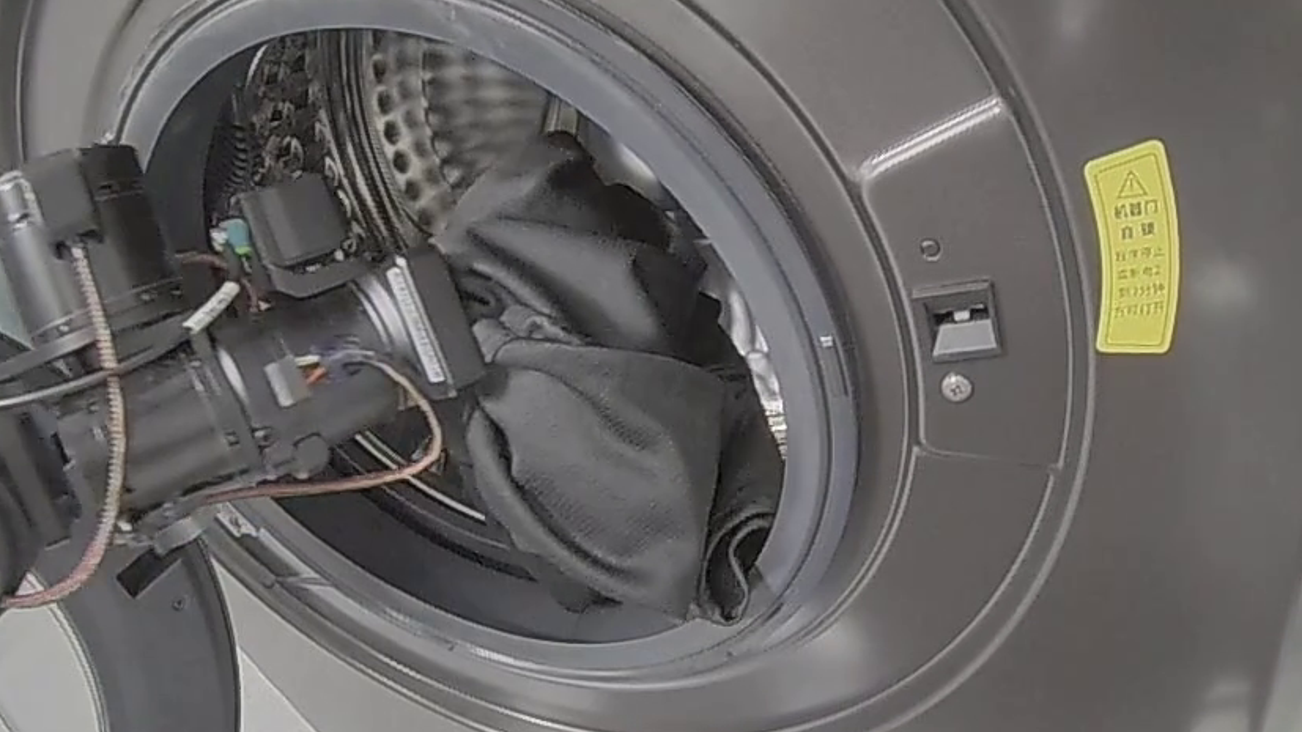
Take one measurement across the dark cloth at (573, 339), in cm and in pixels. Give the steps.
Actual span ≈ 18.1 cm
Edges: (503, 159), (681, 617)
Apparent span = sqrt((681 - 503)^2 + (617 - 159)^2) = 491 px
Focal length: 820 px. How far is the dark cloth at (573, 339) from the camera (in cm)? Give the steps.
Distance = focal length * actual span / apparent span = 820 * 18.1 / 491 = 30.2 cm
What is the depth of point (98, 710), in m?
0.392
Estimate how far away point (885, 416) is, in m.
0.237
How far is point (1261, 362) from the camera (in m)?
0.172
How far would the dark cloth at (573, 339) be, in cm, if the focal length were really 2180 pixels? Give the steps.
Distance = focal length * actual span / apparent span = 2180 * 18.1 / 491 = 80.4 cm
